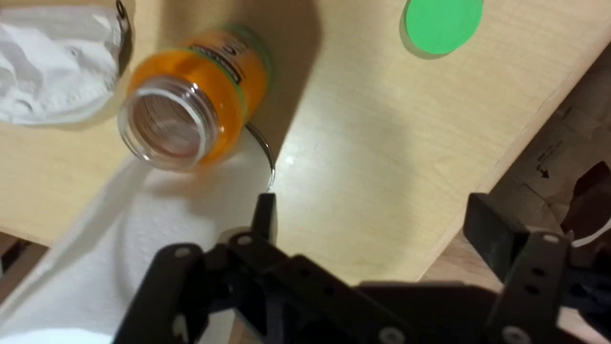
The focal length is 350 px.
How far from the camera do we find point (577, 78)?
0.371m

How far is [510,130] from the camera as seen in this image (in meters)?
0.403

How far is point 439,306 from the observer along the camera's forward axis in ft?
0.291

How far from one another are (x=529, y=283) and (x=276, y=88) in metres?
0.351

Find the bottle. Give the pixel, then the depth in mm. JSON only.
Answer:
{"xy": [238, 71], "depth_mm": 280}

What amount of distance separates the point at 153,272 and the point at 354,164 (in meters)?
0.357

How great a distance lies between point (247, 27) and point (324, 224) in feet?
0.878

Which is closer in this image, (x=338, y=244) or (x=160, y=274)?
(x=160, y=274)

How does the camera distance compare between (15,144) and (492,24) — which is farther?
(15,144)

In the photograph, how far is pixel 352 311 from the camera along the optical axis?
76mm

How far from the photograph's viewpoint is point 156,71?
235mm

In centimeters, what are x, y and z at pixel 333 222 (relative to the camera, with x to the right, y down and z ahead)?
(3.7, 6.7, 48.1)

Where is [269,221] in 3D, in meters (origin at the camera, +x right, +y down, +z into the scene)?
(-0.014, 0.018, 0.131)

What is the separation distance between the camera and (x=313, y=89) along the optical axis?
40.0cm

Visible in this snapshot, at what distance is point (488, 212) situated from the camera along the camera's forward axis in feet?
0.463

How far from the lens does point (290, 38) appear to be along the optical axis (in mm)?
376

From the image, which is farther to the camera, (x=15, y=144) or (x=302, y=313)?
(x=15, y=144)

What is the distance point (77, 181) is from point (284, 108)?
1.057ft
